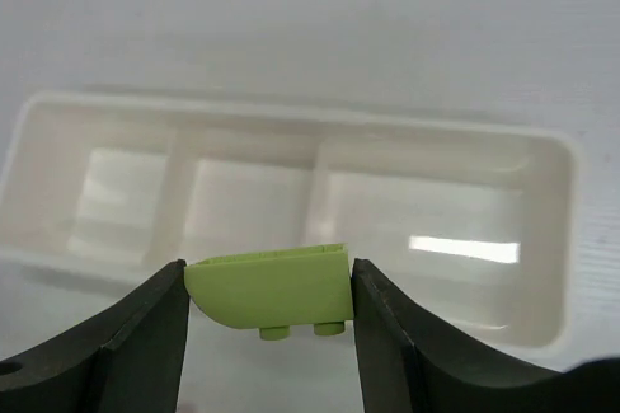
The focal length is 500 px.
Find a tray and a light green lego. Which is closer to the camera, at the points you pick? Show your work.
Tray: pixel (287, 205), depth ≈ 29.8 cm
Light green lego: pixel (268, 286), depth ≈ 13.5 cm
Depths: 13.5 < 29.8
Closer to the camera: light green lego
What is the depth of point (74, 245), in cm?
32.7
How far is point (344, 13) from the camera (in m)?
0.323
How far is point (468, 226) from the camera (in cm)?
27.3
